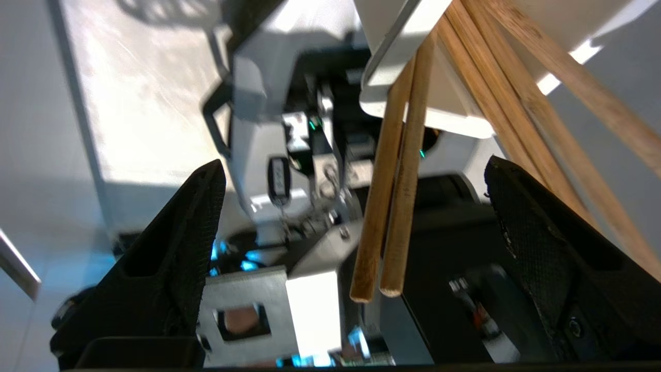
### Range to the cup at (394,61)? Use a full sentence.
From where the picture was taken, the cup at (394,61) is about 11.2cm away.

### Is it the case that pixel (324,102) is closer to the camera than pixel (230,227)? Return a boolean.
true

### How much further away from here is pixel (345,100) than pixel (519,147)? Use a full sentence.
The difference in camera distance, pixel (345,100) minus pixel (519,147), is 42.7cm.

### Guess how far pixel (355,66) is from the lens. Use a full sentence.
Relative to the camera, pixel (355,66) sits at a depth of 51.7cm.

